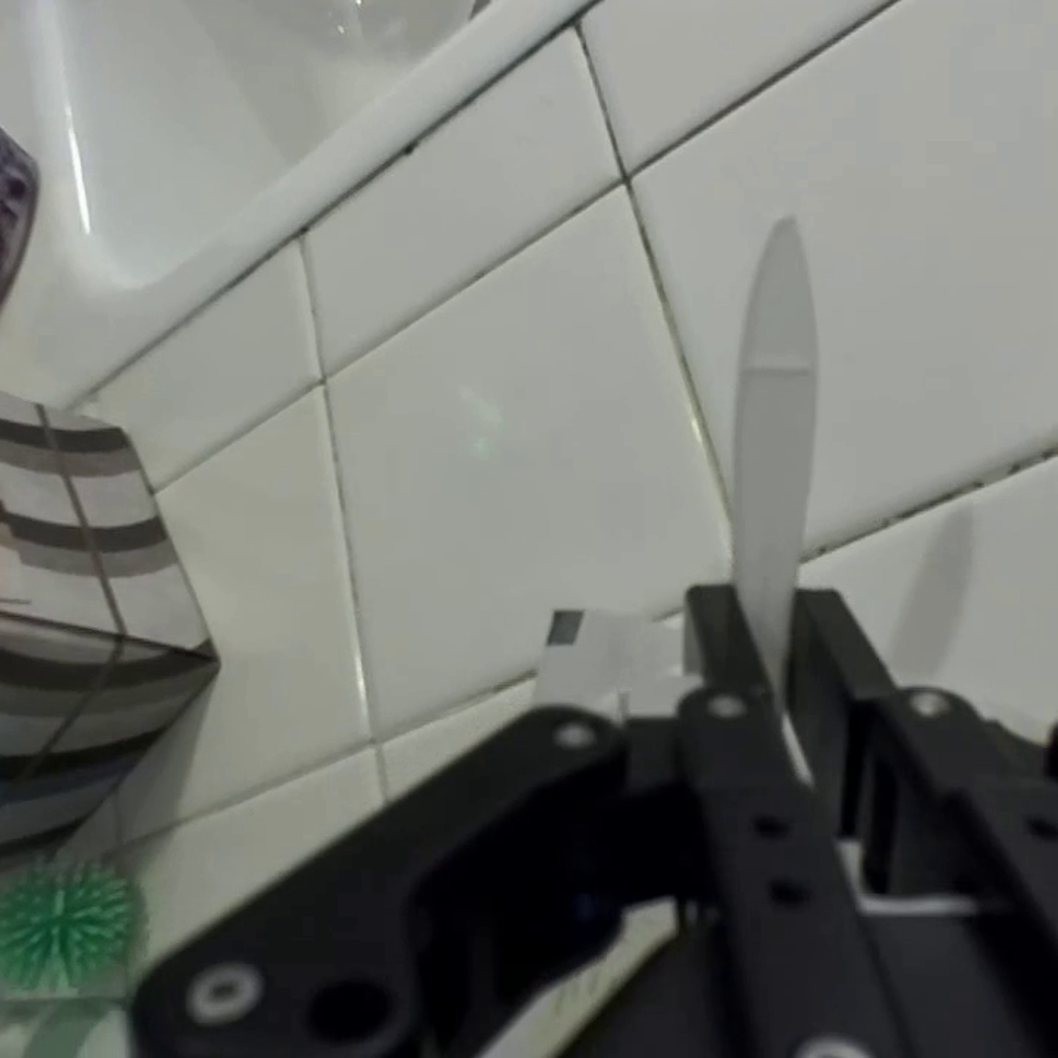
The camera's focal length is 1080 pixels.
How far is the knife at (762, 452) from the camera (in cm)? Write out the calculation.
True size ≈ 1.2 cm
Opposite edges: (732, 451), (813, 455)
Size in pixels = √((813 − 732)² + (455 − 451)²) = 81 px
Depth = focal length × true size / size in pixels = 1080 × 1.2 / 81 = 16.0 cm
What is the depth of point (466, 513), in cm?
28.4
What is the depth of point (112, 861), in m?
0.333
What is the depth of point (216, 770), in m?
0.316
